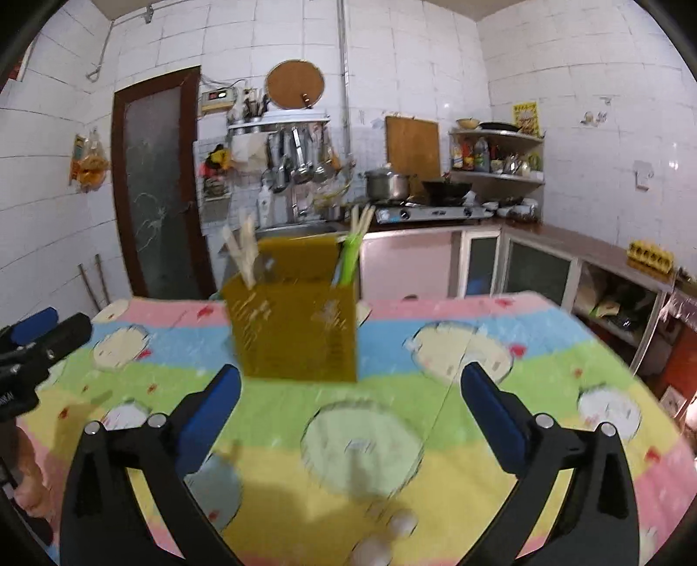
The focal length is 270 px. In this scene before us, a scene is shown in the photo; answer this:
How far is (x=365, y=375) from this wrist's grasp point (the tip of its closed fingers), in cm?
20.6

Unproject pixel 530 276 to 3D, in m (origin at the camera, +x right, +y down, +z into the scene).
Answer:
(1.023, -0.051, 1.272)

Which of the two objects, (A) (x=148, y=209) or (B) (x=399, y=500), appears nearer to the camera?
(B) (x=399, y=500)

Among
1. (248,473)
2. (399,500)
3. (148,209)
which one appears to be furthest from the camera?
(148,209)

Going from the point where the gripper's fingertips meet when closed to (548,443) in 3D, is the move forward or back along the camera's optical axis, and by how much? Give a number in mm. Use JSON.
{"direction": "back", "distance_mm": 80}

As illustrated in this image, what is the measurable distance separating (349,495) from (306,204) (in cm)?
154.5

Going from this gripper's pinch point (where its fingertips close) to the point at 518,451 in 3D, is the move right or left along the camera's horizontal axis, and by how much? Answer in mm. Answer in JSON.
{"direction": "right", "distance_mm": 48}

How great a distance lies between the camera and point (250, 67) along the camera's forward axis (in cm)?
115.1

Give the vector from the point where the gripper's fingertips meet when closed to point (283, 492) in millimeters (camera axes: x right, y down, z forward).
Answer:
(-57, 139, 43)

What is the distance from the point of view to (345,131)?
4.868 ft

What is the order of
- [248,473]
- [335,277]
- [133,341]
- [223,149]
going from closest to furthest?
[248,473]
[335,277]
[133,341]
[223,149]

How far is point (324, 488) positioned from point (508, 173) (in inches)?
79.16

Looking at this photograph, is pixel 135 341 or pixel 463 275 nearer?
pixel 135 341

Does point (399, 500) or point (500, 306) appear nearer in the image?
point (399, 500)

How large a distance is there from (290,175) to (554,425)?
61.33 inches

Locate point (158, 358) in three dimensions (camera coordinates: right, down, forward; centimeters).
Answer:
(-30.6, 11.6, 33.8)

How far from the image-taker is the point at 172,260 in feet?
4.751

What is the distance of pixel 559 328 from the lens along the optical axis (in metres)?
0.339

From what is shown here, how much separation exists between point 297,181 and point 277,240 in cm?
122.9

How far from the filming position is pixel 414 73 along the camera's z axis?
57.42 inches

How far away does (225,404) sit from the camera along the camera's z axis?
0.295 feet

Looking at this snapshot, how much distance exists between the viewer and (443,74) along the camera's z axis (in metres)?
1.513

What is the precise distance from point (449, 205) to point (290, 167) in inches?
37.10

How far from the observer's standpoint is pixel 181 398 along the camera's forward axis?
0.270m

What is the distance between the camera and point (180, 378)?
30.3 centimetres

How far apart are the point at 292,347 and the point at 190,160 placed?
1.544 metres

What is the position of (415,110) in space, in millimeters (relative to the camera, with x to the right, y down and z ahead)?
(466, -1241, 1572)
